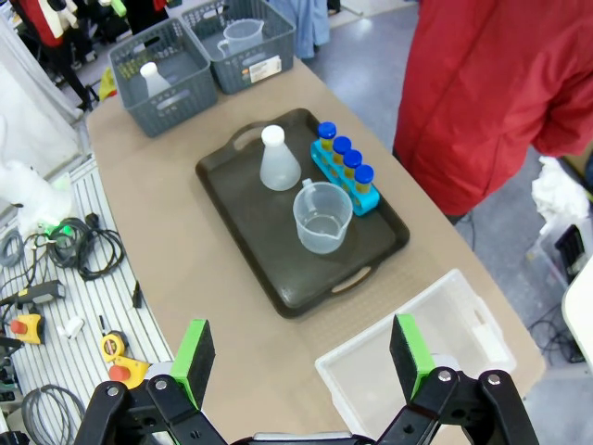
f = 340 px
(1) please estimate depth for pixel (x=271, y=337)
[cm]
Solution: Somewhere near 58.1 cm.
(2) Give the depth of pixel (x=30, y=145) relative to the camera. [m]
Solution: Pixel (x=30, y=145) sits about 1.501 m away.
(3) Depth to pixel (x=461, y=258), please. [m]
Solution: Close to 0.611 m.
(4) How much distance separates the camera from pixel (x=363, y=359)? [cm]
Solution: Roughly 55.9 cm.
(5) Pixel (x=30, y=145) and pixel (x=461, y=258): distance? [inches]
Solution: 85.5 in
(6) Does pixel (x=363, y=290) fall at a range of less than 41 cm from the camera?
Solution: No.
